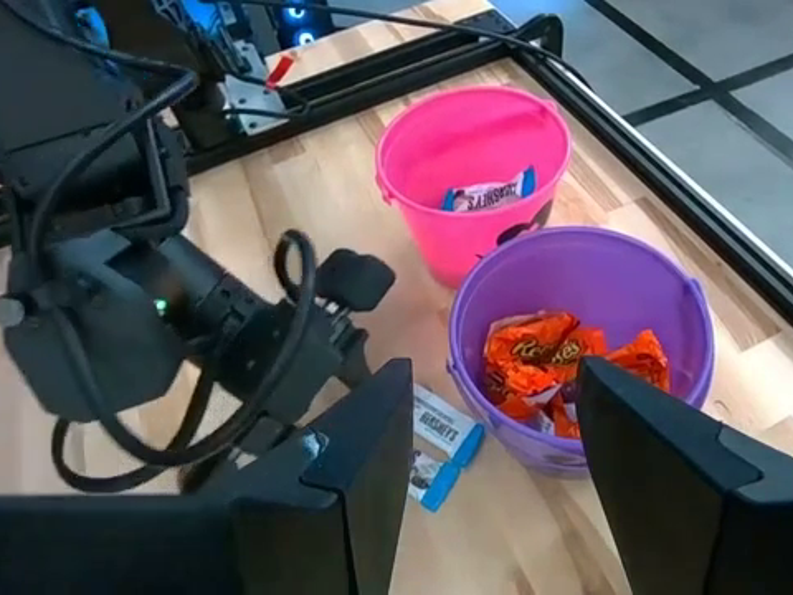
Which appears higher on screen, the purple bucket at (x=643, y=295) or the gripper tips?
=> The purple bucket at (x=643, y=295).
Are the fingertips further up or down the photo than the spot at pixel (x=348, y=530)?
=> Up.
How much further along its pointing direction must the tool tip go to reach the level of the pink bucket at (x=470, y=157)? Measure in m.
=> Roughly 0.404 metres.
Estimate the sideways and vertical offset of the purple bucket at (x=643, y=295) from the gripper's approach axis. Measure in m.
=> Right by 0.110 metres, down by 0.067 metres.
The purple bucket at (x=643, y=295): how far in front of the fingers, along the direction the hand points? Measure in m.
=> Roughly 0.233 metres.
